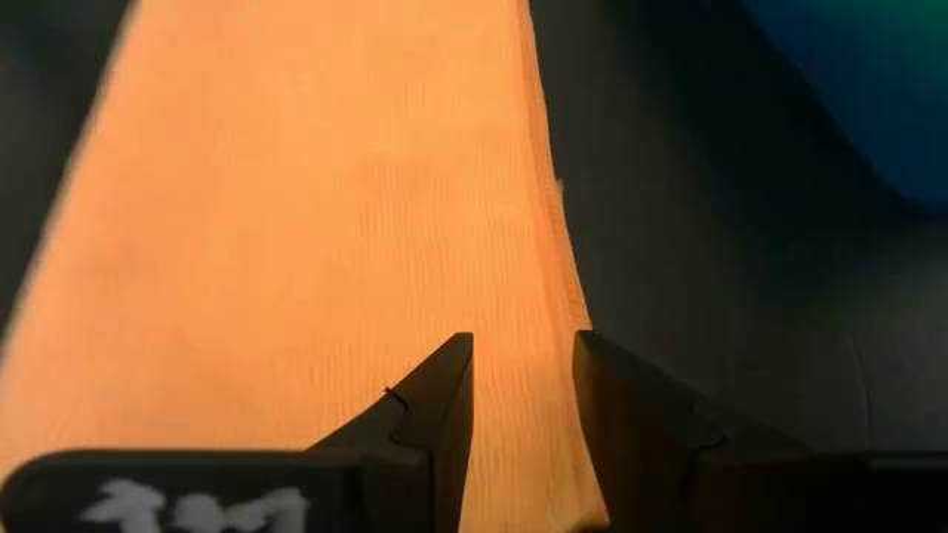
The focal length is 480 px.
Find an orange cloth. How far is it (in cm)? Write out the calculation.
Position in the image: (307, 216)
Edges: (34, 265), (572, 265)
Apparent span = 572 - 34 = 538 px
Physical span ~ 16.4 cm
Depth = focal length * physical span / apparent span = 480 * 16.4 / 538 = 14.6 cm
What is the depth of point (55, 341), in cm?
13.4
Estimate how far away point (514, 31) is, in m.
0.20
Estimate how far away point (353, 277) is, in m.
0.15
